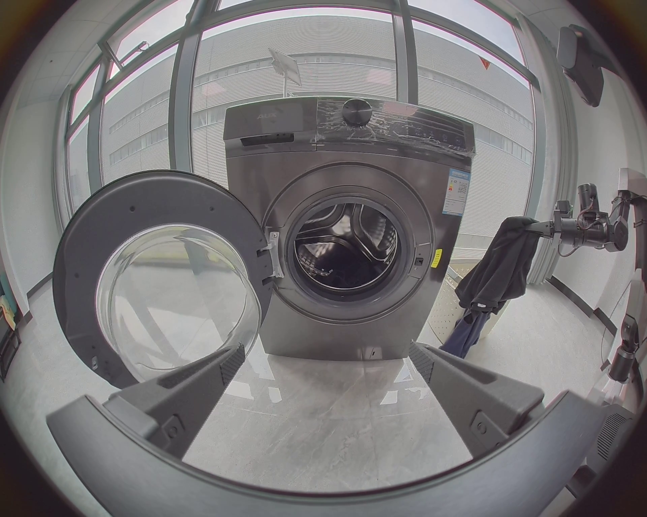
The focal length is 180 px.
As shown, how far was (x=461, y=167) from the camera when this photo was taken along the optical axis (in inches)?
12.31

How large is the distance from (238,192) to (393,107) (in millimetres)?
389

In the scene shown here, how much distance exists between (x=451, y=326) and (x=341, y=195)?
2.346ft

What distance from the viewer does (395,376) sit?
0.569m

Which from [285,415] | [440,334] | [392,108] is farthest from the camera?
[440,334]

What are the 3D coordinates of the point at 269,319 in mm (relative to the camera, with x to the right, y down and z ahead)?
(-182, 206, 548)

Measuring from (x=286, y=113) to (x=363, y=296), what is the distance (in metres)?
0.504

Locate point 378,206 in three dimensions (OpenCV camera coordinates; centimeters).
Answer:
(12.3, -11.5, 37.5)

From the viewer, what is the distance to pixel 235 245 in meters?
0.321

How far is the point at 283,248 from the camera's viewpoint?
43.5 centimetres

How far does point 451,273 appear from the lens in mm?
630

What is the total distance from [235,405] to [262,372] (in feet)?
0.530

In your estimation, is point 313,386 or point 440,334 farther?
point 440,334

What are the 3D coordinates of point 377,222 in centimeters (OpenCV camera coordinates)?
(21.8, -14.3, 69.2)

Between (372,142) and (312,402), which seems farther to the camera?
(312,402)

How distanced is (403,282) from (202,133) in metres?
1.431

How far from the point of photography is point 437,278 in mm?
445

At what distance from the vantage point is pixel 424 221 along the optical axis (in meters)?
0.384

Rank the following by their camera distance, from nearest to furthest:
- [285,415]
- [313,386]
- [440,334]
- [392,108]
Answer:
[392,108] < [285,415] < [313,386] < [440,334]

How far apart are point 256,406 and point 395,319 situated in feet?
1.804

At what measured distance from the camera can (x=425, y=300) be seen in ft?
1.575

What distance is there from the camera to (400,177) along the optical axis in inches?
13.44

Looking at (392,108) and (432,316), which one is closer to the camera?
(392,108)
